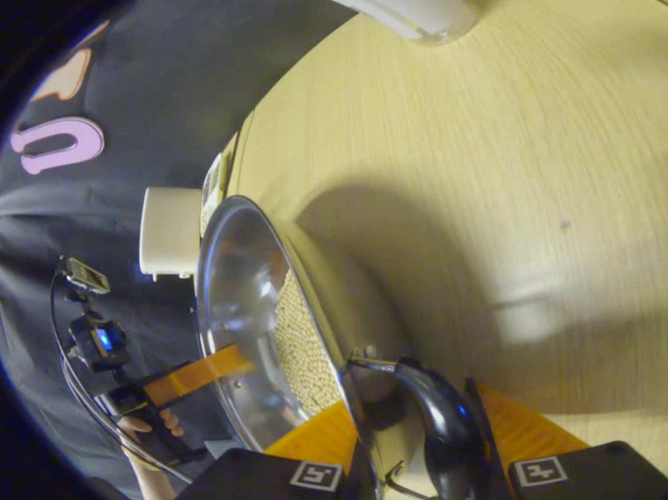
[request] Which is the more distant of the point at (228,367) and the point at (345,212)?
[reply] the point at (228,367)
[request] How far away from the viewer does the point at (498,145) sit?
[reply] about 12.4 cm
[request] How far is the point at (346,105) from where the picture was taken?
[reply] about 23.3 cm
